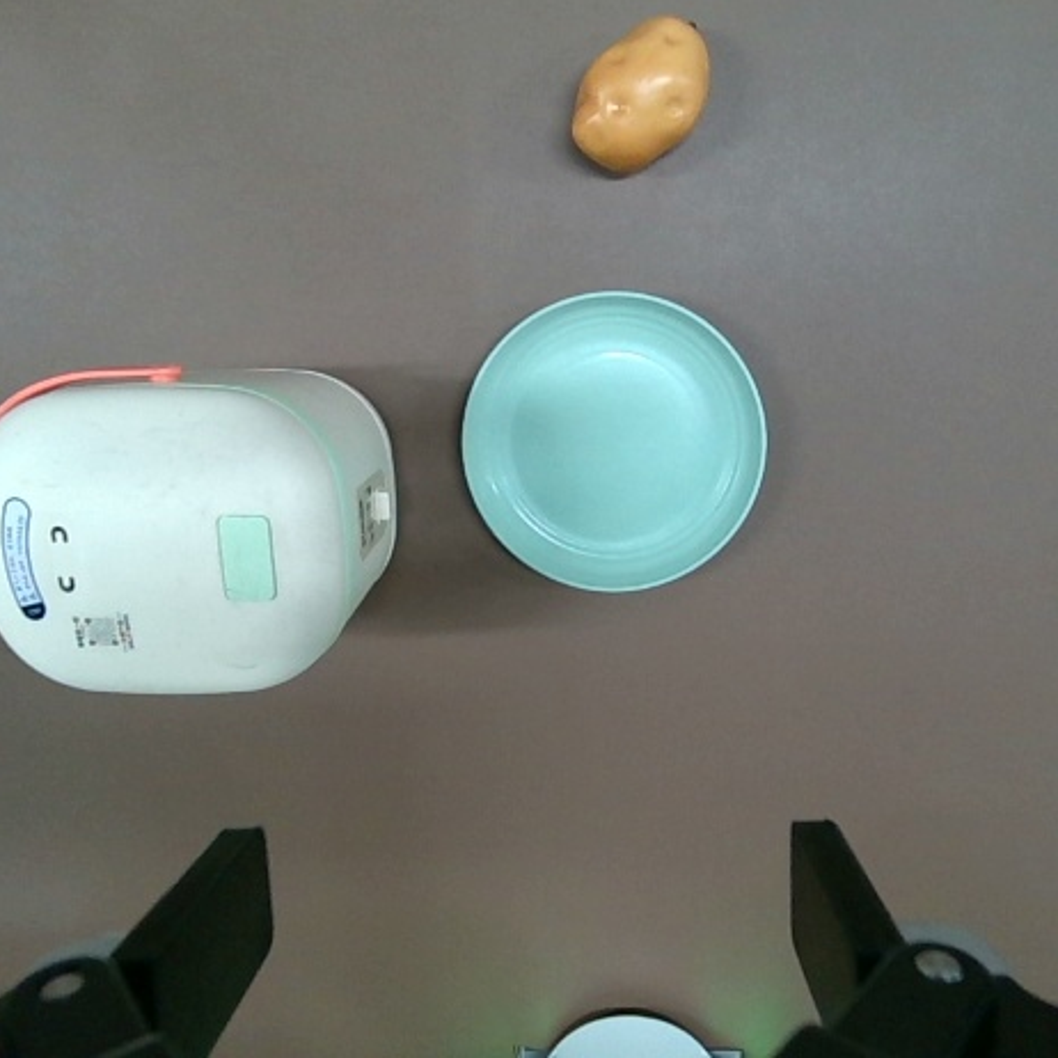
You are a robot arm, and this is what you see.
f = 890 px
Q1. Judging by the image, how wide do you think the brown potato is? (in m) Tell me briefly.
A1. About 0.091 meters, judging by the image.

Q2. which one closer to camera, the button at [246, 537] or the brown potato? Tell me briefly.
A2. Closer: the button

